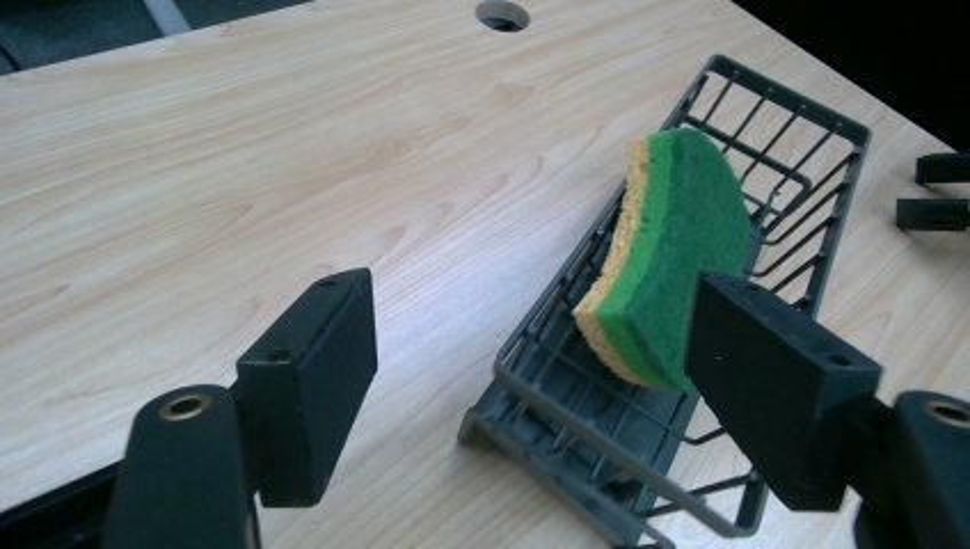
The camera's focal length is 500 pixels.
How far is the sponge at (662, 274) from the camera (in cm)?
20.3
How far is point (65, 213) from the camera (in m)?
0.277
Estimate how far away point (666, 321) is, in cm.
17.7
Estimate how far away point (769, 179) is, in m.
0.383
